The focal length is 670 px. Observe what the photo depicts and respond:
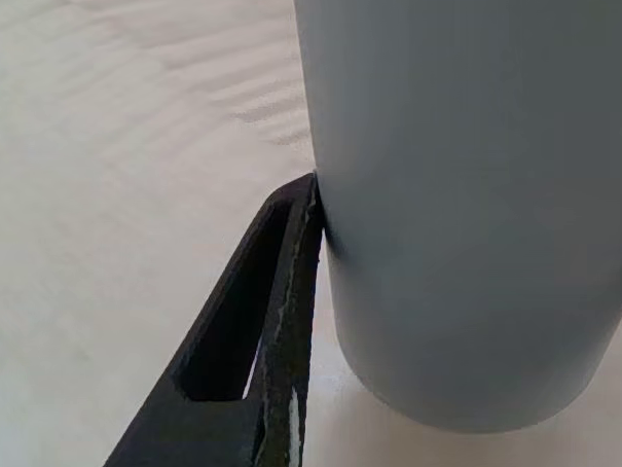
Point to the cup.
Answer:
(485, 107)

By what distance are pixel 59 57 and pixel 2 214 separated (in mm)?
105

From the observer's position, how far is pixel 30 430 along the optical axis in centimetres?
18.4

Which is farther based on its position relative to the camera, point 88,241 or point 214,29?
point 214,29

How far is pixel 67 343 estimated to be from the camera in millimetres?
204

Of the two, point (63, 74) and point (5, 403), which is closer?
point (5, 403)

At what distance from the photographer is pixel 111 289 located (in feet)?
0.72

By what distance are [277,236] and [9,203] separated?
0.526 ft

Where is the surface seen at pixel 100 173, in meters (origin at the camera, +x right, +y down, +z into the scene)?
(-0.075, -0.022, 0.260)

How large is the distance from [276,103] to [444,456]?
0.17 m

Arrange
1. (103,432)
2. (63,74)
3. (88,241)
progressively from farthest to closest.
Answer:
(63,74)
(88,241)
(103,432)

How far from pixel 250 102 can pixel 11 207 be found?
101 millimetres

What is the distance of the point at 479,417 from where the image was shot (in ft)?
0.43

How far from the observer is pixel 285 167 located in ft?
0.86

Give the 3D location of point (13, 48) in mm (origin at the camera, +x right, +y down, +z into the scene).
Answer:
(-129, -82, 321)

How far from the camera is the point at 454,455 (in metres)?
0.17

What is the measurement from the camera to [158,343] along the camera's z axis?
0.668 ft

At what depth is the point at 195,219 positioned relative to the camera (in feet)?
0.79
